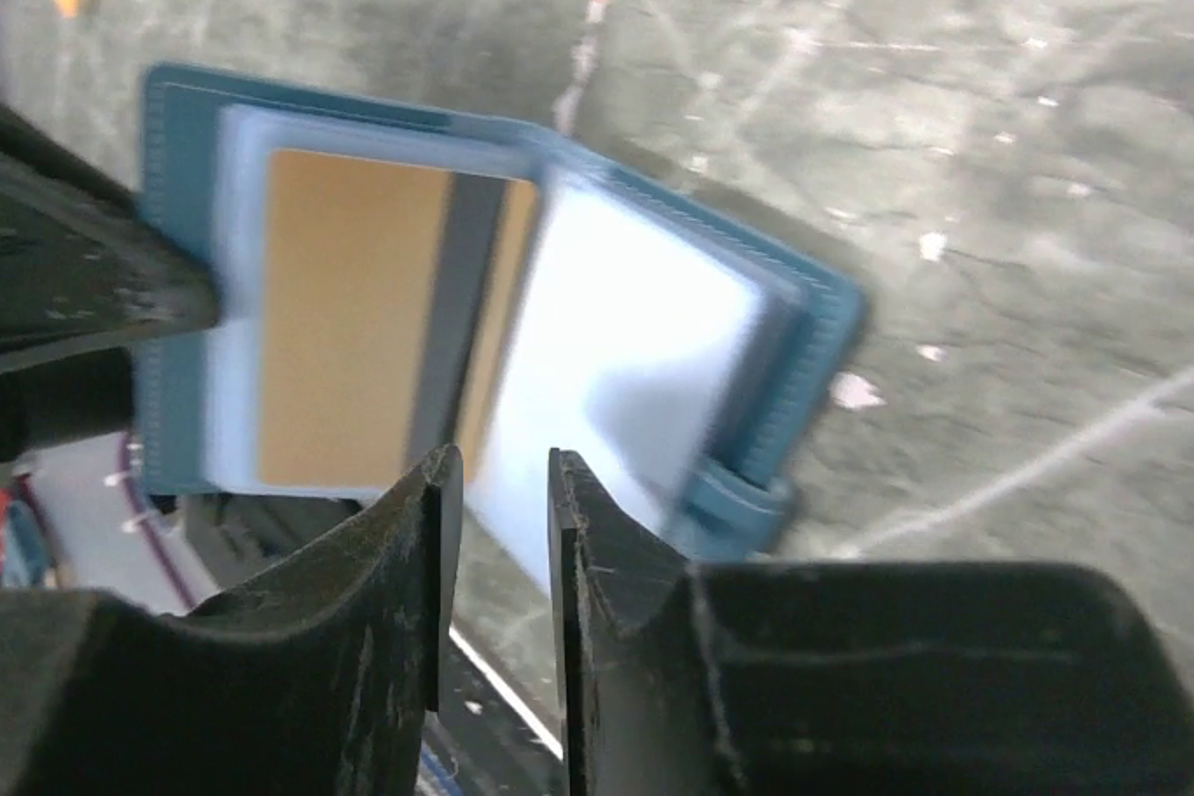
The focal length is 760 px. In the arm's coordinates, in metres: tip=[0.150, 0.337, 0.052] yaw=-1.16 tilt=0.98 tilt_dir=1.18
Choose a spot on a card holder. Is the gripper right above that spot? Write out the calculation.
Card holder: pixel (212, 112)
Spot straight below the gripper: (586, 441)
Error right in the picture ≈ -0.041 m
Error up in the picture ≈ 0.067 m
Picture right, in the arm's axes = (cos(yaw), sin(yaw)) = (cos(-1.16), sin(-1.16)) = (0.399, -0.917)
Picture up, in the arm's axes = (-sin(yaw), cos(yaw)) = (0.917, 0.399)
Move = error right · picture right + error up · picture up = -0.041 · (0.399, -0.917) + 0.067 · (0.917, 0.399) = (0.045, 0.064) m
Goal = tip + move = (0.150, 0.337) + (0.045, 0.064) = (0.195, 0.401) m
Length of the move = √(0.045² + 0.064²) = 0.078 m
Lined up (within 0.02 m)? 0.078 ≥ 0.02, so no
